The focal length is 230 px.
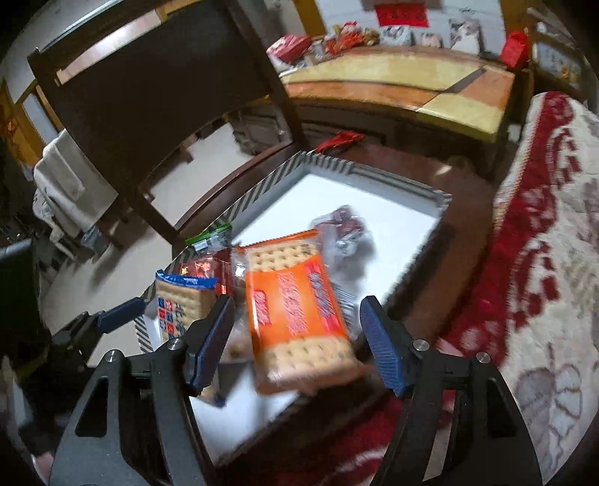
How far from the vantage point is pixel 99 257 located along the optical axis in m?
1.403

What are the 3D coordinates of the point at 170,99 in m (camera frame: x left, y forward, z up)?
(0.199, 0.270, 0.230)

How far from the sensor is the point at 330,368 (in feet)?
0.367

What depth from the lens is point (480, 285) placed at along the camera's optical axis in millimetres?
174

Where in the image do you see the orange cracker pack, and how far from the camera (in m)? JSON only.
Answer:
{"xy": [295, 318], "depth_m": 0.134}

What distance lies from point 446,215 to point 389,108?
12.78 inches

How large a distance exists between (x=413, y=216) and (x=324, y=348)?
0.177 m

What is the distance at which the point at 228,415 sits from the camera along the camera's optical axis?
0.519 feet

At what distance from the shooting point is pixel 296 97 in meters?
0.612

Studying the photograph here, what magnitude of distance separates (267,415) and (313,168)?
30.9cm

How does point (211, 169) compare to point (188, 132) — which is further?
point (211, 169)

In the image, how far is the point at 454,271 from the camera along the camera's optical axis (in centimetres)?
17.6

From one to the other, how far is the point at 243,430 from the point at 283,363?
105 mm

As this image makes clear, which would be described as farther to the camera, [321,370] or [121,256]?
[121,256]

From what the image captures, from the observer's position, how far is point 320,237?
0.611ft

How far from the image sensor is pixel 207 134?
2110 millimetres

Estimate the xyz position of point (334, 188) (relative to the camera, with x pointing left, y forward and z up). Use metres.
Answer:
(-0.050, 0.297, 0.075)

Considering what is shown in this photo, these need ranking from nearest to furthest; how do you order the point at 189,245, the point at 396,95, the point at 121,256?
1. the point at 189,245
2. the point at 396,95
3. the point at 121,256
